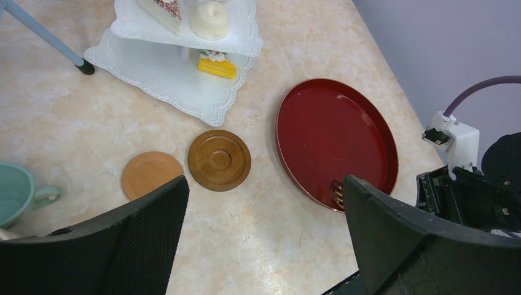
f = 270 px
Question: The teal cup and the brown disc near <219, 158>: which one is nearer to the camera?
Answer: the teal cup

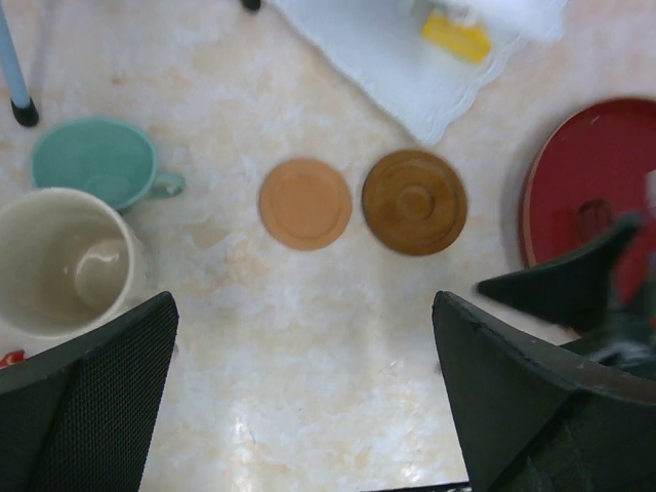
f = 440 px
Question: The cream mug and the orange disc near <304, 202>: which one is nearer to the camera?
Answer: the cream mug

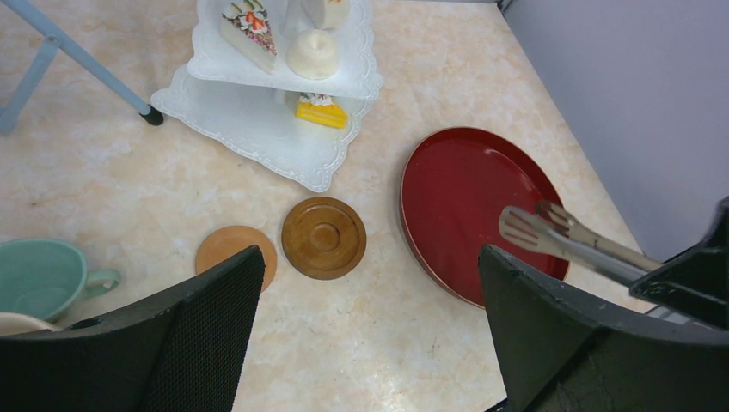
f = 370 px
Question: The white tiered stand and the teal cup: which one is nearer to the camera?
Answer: the teal cup

